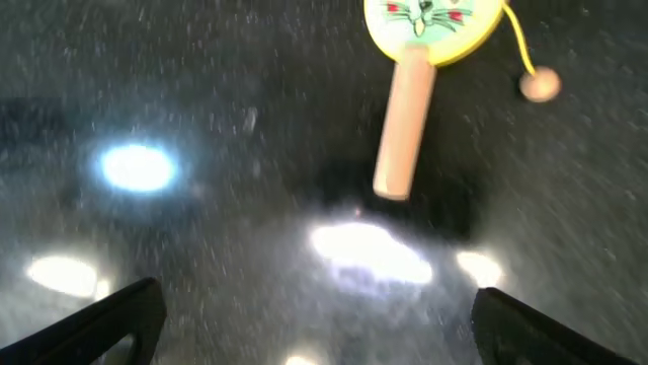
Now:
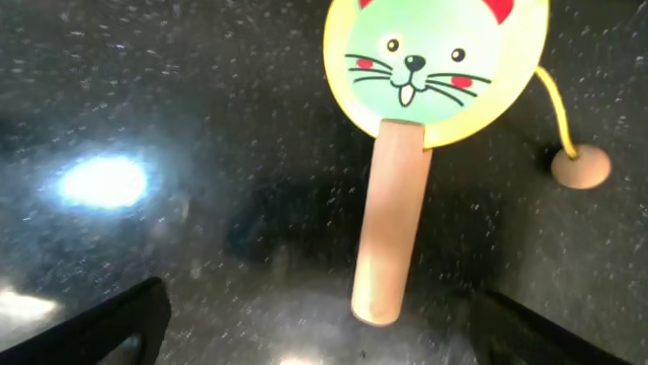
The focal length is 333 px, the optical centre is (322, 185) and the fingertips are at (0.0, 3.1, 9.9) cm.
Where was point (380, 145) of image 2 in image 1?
[400, 65]
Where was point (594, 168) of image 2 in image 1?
[549, 84]
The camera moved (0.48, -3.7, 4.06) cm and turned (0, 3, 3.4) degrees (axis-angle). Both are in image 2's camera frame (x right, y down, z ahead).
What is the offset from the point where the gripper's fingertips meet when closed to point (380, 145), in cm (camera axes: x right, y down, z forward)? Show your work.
Match in image 1: (400, 65)
Lens distortion: small
With the camera's turn undone = (400, 65) rotated by (0, -3, -3.4) degrees = (375, 62)
Disparity in y = 62 − 145 = -83 px
Pixels from centre = 62 − 185 = -123 px
Depth = (focal length × move down − pixels from centre × move ahead) ÷ disparity = (333 × (-3.7) − (-123) × 4.06) ÷ (-83) = (-1232.1 − (-499.38)) ÷ (-83) = -732.72 ÷ (-83) = 8.8 cm
Right of the camera = (x − centre x) × depth ÷ focal length = (380 − 322) × 8.8 ÷ 333 = 1.5 cm
Down from the camera = (y − centre y) × depth ÷ focal length = (145 − 185) × 8.8 ÷ 333 = -1.1 cm
From the fingertips = (right, down, depth) − fingertips = (1.5, -1.1, 8.8) − (0.0, 3.1, 9.9) = (1.5, -4.2, -1.1) cm
Would closing now pinch that exact spot? no
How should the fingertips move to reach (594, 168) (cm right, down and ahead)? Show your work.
Match in image 1: (549, 84)
Lens distortion: small
With the camera's turn undone = (549, 84) rotated by (0, -3, -3.4) degrees = (518, 75)
Disparity in y = 75 − 168 = -93 px
Pixels from centre = 75 − 185 = -110 px
Depth = (focal length × move down − pixels from centre × move ahead) ÷ disparity = (333 × (-3.7) − (-110) × 4.06) ÷ (-93) = (-1232.1 − (-446.6)) ÷ (-93) = -785.5 ÷ (-93) = 8.4 cm
Right of the camera = (x − centre x) × depth ÷ focal length = (594 − 322) × 8.4 ÷ 333 = 6.9 cm
Down from the camera = (y − centre y) × depth ÷ focal length = (168 − 185) × 8.4 ÷ 333 = -0.4 cm
From the fingertips = (right, down, depth) − fingertips = (6.9, -0.4, 8.4) − (0.0, 3.1, 9.9) = (6.9, -3.5, -1.5) cm
Would closing now pinch that exact spot? no
